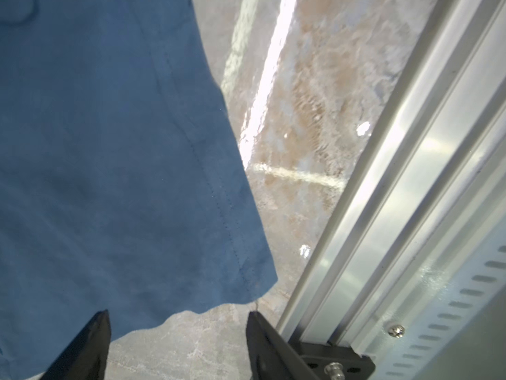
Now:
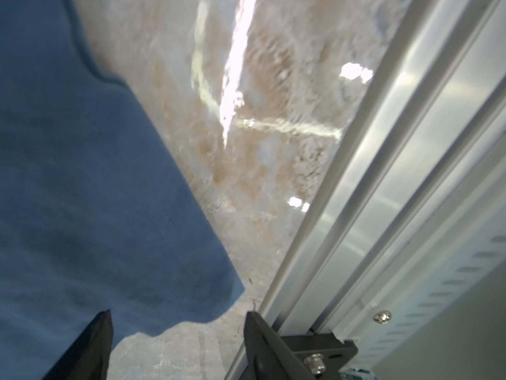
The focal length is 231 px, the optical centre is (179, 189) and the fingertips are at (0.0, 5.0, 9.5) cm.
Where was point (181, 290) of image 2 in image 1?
[228, 270]
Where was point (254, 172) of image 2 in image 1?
[293, 180]
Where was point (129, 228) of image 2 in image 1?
[201, 211]
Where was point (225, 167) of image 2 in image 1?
[274, 174]
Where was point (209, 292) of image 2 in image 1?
[250, 275]
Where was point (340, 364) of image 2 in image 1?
out of view
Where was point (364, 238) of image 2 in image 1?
[377, 248]
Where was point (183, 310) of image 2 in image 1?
[227, 291]
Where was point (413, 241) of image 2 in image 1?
[417, 257]
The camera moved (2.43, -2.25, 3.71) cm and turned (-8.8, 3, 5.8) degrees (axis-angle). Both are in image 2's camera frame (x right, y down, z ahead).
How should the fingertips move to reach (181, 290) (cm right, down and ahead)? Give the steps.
Same point in image 1: (228, 270)
Lens distortion: small
With the camera's turn undone = (228, 270) rotated by (8.8, -3, -5.8) degrees = (220, 227)
Shift in y = 227 − 290 = -63 px
Pixels from centre = 227 − 189 = 38 px
Depth = (focal length × move down − pixels from centre × move ahead) ÷ shift = (231 × (-2.25) − 38 × 3.71) ÷ (-63) = (-519.75 − 140.98) ÷ (-63) = -660.73 ÷ (-63) = 10.5 cm
Right of the camera ≈ 0.1 cm
Down from the camera ≈ 4.3 cm
From the fingertips = (right, down, depth) − fingertips = (0.1, 4.3, 10.5) − (0.0, 5.0, 9.5) = (0.1, -0.7, 1.0) cm
Between the fingers? maybe
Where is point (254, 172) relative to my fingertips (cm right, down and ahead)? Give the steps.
Same point in image 1: (293, 180)
Lens distortion: small
With the camera's turn undone = (293, 180) rotated by (8.8, -3, -5.8) degrees = (277, 134)
Shift in y = 134 − 172 = -38 px
Pixels from centre = 134 − 189 = -55 px
Depth = (focal length × move down − pixels from centre × move ahead) ÷ shift = (231 × (-2.25) − (-55) × 3.71) ÷ (-38) = (-519.75 − (-204.05)) ÷ (-38) = -315.7 ÷ (-38) = 8.3 cm
Right of the camera = (x − centre x) × depth ÷ focal length = (254 − 179) × 8.3 ÷ 231 = 2.7 cm
Down from the camera = (y − centre y) × depth ÷ focal length = (172 − 189) × 8.3 ÷ 231 = -0.6 cm
From the fingertips = (right, down, depth) − fingertips = (2.7, -0.6, 8.3) − (0.0, 5.0, 9.5) = (2.7, -5.6, -1.2) cm
Between the fingers? no
